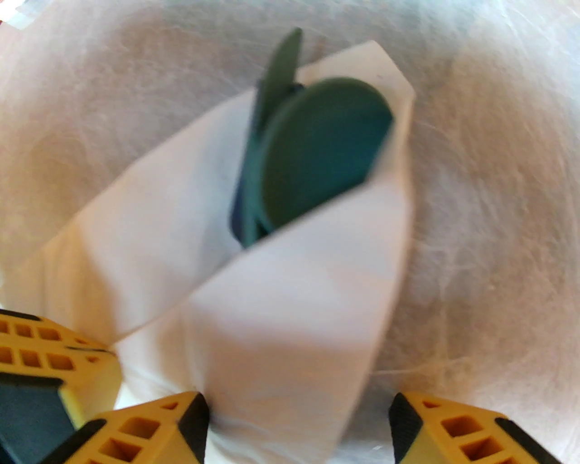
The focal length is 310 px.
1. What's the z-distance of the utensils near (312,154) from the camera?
73 mm
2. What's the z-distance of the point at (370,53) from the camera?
85 mm
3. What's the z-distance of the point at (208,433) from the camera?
93 mm
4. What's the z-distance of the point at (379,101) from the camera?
76 mm
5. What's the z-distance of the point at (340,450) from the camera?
94 mm
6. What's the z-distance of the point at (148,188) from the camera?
94 mm
